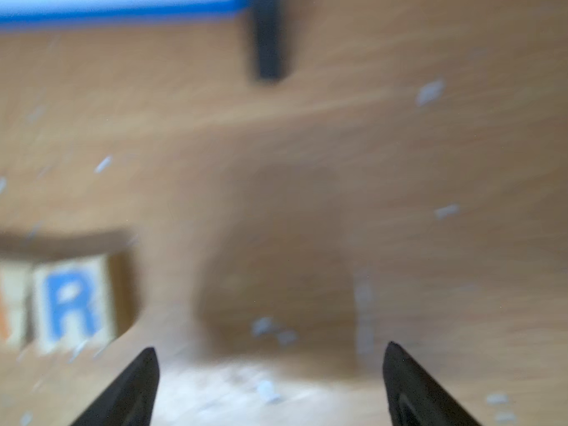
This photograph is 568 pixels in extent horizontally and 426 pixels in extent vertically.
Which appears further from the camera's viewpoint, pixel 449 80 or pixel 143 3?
pixel 449 80

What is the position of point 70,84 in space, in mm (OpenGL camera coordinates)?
(-92, 52, -111)

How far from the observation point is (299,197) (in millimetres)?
117

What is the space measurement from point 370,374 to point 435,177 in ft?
0.260

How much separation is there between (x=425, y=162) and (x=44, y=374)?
181mm

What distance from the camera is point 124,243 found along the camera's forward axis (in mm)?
114

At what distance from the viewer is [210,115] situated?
0.376ft

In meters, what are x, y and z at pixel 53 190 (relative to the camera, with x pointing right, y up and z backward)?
(-0.099, 0.009, -0.111)

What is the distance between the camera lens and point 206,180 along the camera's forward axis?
0.377 feet

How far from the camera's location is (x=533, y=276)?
12.3 centimetres

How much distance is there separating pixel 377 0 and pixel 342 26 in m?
0.018

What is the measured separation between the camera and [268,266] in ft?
0.384

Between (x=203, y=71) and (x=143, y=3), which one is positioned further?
(x=203, y=71)

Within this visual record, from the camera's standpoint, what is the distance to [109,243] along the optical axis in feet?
0.371

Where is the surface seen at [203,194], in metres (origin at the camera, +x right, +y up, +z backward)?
(-0.034, 0.007, -0.115)

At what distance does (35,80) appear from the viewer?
11.0 centimetres

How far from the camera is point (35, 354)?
113mm

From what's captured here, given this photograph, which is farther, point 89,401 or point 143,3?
point 89,401

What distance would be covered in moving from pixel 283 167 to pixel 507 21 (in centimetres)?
10.7

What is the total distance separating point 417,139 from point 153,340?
13.4cm

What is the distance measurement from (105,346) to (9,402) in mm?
48
